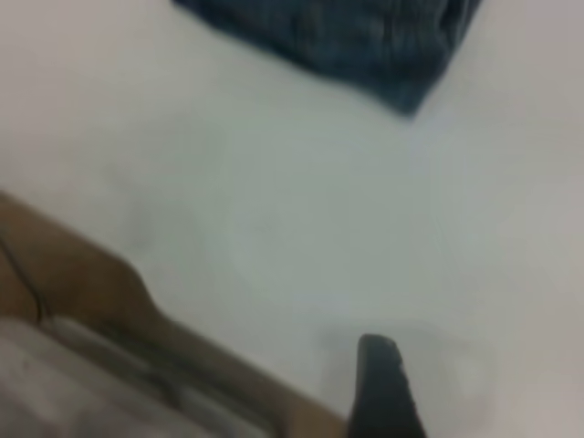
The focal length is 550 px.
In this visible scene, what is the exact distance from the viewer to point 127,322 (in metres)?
0.480

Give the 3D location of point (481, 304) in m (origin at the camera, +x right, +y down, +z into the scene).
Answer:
(0.165, 0.068, 0.473)

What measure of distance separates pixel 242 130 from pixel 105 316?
0.663ft

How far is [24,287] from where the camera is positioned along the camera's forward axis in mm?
488

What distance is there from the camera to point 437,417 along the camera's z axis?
18.17 inches

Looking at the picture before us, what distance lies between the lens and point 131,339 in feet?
1.568

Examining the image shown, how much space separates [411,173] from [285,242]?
0.127 m

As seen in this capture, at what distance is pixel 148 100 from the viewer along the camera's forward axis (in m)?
0.508

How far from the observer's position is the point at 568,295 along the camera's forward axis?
0.472 meters

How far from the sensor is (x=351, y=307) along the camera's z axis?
1.562 feet

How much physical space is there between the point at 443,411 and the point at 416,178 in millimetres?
198

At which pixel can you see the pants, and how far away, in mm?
(364, 36), 492 mm

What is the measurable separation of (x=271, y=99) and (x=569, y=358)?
33.7 cm

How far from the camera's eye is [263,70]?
50.9 cm

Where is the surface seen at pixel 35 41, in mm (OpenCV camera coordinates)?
(-234, -169, 520)
